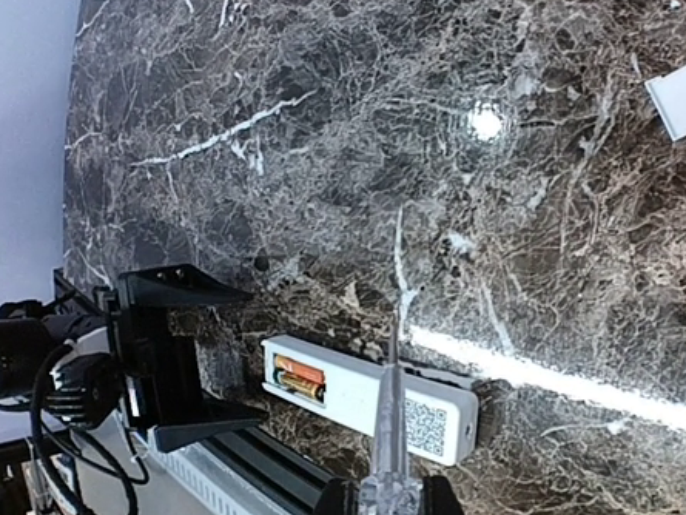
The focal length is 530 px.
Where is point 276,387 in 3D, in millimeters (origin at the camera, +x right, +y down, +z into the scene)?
(-43, 83, 331)

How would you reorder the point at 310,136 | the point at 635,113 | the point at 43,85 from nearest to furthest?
the point at 635,113 < the point at 310,136 < the point at 43,85

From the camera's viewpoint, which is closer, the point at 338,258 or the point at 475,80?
the point at 475,80

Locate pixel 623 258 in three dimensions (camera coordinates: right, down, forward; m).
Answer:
(0.114, 0.001, 0.195)

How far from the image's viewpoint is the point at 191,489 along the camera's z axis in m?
0.47

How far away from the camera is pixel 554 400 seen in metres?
0.22

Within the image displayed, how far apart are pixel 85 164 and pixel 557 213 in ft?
1.94

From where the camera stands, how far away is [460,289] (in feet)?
0.83

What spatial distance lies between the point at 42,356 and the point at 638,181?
378 millimetres

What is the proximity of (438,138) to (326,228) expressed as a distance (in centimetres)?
9.3

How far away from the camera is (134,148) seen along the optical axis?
50.1 centimetres

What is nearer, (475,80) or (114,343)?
(475,80)

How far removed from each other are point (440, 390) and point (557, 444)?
2.47 inches

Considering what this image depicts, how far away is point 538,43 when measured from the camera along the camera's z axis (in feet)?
0.69

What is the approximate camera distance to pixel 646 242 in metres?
0.19

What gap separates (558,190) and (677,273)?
6.3 centimetres

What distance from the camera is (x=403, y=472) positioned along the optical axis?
0.10m

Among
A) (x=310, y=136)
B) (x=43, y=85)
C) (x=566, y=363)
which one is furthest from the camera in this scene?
(x=43, y=85)

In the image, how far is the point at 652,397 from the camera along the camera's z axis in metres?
0.19

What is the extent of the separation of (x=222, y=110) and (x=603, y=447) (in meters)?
0.34

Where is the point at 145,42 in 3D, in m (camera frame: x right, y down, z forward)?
(-0.202, -0.212, 0.477)

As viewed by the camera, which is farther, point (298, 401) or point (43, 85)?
point (43, 85)

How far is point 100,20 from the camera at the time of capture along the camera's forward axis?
1.879 feet
